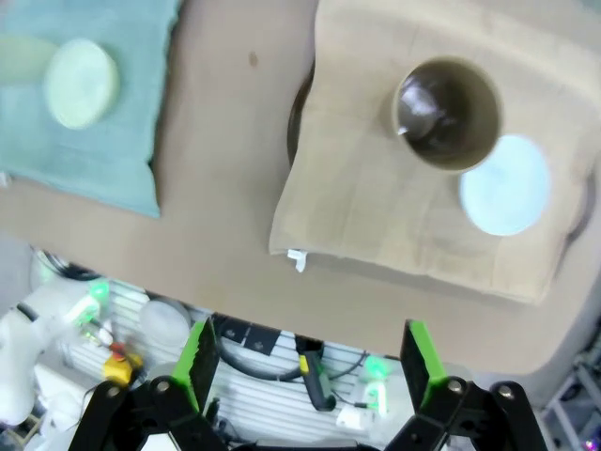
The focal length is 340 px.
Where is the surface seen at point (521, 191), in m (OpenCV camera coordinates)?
(0.248, -0.046, 0.327)

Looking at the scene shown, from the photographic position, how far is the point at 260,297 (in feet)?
1.564

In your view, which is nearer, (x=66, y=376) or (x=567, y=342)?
(x=66, y=376)

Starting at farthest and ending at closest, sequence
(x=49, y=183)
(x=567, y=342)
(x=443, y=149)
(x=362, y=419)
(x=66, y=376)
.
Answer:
(x=567, y=342) → (x=66, y=376) → (x=362, y=419) → (x=49, y=183) → (x=443, y=149)

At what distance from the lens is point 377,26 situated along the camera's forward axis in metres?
0.322

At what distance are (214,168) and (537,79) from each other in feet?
1.396

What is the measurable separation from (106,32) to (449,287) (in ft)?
1.955

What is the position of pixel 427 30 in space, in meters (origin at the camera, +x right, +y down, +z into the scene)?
(0.141, -0.225, 0.316)

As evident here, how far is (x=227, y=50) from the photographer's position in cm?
36.2

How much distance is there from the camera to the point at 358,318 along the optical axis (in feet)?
1.547

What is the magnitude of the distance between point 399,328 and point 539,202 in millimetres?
262

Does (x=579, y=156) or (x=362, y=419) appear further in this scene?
(x=362, y=419)

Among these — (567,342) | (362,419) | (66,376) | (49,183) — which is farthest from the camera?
(567,342)

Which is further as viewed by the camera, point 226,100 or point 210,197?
point 210,197

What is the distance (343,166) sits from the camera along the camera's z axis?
38.9 centimetres

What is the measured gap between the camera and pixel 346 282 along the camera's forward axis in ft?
1.486

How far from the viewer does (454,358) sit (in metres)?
0.480

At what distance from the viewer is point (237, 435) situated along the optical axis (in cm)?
82.4

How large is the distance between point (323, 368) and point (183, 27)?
641 mm

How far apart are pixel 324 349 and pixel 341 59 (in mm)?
547

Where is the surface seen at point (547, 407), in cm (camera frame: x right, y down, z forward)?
(162.4, 115.9, 161.7)

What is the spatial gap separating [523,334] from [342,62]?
487 mm

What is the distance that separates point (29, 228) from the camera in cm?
49.2
